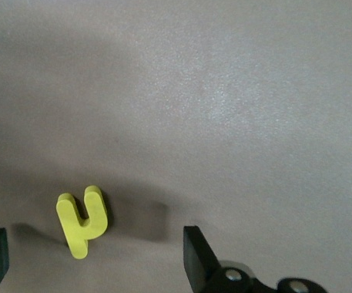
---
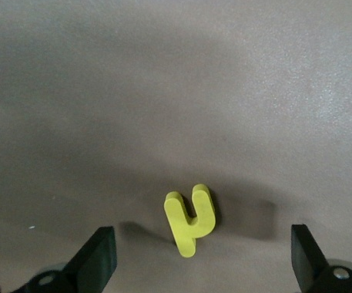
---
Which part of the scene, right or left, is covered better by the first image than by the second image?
Right
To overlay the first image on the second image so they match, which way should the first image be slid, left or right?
Right
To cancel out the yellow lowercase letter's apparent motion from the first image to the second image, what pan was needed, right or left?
Right
